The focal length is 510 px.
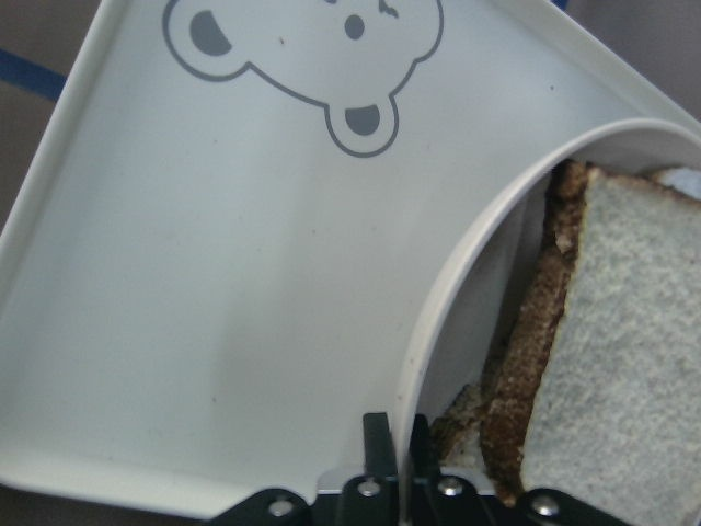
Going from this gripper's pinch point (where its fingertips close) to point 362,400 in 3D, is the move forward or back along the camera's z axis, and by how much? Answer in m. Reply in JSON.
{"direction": "forward", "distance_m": 0.055}

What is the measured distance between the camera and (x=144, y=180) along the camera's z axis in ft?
0.59

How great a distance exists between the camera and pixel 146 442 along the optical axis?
0.18 m

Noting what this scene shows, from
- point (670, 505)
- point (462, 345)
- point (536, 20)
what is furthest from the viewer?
point (536, 20)

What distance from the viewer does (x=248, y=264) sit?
7.62 inches

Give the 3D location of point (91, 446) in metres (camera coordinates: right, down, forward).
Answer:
(-0.091, 0.064, 0.175)

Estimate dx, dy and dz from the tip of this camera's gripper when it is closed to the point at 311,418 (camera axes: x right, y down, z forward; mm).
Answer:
(-30, 5, 45)

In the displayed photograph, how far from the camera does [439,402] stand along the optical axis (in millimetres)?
158

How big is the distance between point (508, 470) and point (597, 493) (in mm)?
44

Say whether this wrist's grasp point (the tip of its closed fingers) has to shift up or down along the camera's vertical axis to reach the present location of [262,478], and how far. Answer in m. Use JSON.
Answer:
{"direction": "down", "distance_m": 0.026}

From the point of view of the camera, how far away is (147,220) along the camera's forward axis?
0.18 metres

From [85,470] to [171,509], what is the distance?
33 mm

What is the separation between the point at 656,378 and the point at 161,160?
19.1 cm

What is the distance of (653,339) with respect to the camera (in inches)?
6.84

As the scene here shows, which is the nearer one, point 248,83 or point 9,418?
point 9,418

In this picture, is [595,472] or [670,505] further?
[670,505]

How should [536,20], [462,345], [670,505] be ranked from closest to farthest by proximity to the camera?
[462,345] < [670,505] < [536,20]

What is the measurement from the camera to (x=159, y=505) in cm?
18.2

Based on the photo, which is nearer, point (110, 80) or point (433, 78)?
point (110, 80)

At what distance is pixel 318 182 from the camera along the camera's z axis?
0.20 m

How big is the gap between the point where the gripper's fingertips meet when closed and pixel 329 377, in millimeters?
54

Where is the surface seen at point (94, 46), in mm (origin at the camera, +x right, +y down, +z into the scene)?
(-86, -71, 167)

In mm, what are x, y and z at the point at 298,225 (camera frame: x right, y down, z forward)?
(-23, -15, 201)

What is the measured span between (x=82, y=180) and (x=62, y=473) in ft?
0.33

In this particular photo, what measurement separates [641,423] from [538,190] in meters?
0.09

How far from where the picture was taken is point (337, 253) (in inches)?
8.21

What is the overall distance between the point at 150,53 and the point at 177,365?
0.11 meters
